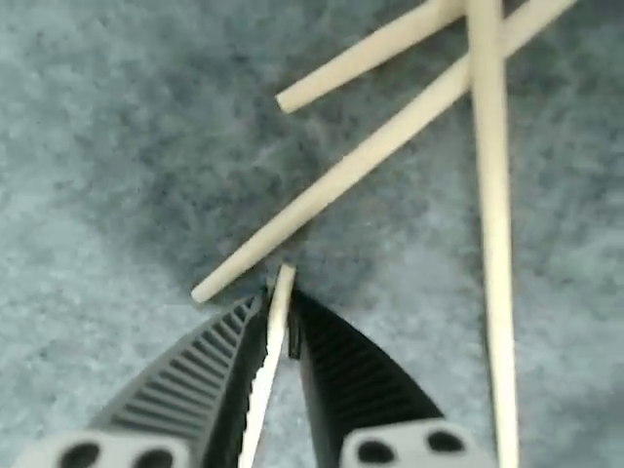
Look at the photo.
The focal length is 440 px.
The grey carpet at [98, 146] — depth?
=> 117 mm
From where this photo was taken, how far away is the loose chopstick at [370, 157]?
=> 114 mm
What's the camera's distance to the spot at pixel [124, 441]?
=> 74 mm
Tell me: the spot at pixel [132, 274] or the spot at pixel [501, 54], which is nearer the camera?
=> The spot at pixel [501, 54]
At what distance from the camera does the spot at pixel [327, 226] appear?
=> 123 mm
At what distance from the camera does the spot at pixel [60, 308] appear?
=> 139 mm
Compute the depth of the spot at pixel [467, 238] in camera coordinates.
=> 126 mm
